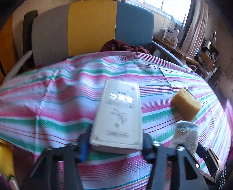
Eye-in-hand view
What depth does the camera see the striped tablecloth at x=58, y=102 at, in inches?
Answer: around 6 in
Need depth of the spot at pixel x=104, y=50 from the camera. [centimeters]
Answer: around 41 cm
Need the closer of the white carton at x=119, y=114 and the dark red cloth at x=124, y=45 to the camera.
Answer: the white carton
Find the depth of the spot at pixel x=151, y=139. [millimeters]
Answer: around 85 mm
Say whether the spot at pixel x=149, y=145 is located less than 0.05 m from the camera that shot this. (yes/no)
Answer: no
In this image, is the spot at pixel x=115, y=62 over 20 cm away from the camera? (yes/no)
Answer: yes
